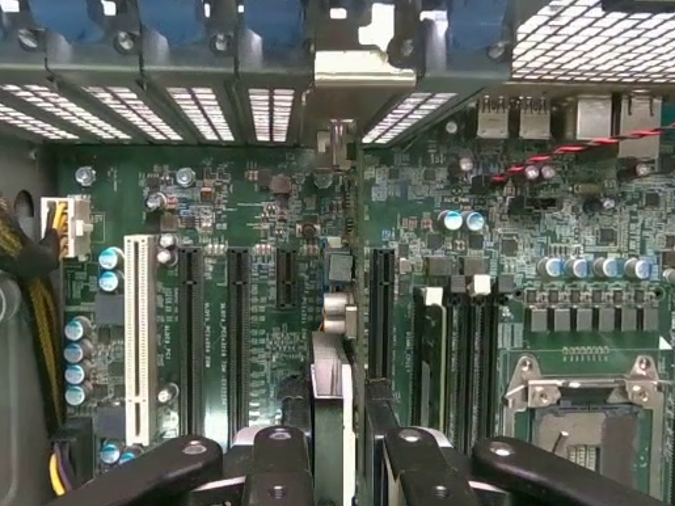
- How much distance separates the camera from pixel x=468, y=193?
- 23.1 cm
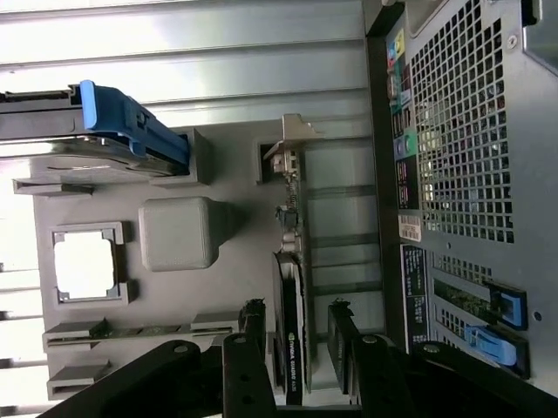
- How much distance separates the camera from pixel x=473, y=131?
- 16.1 cm
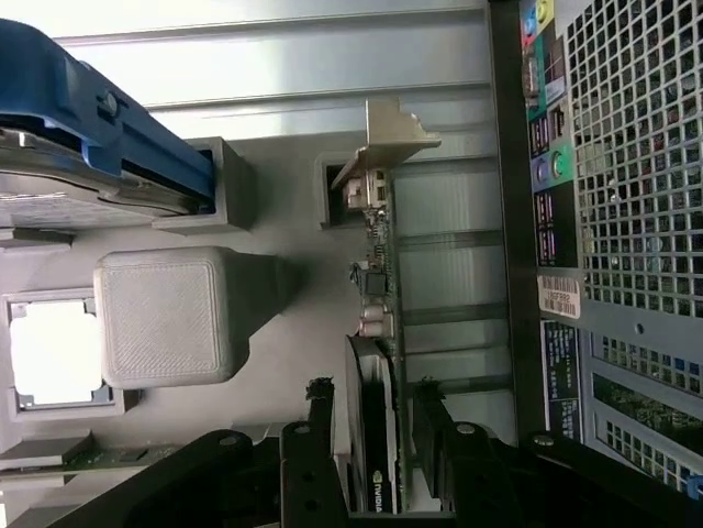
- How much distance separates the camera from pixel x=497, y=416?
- 23.5 cm
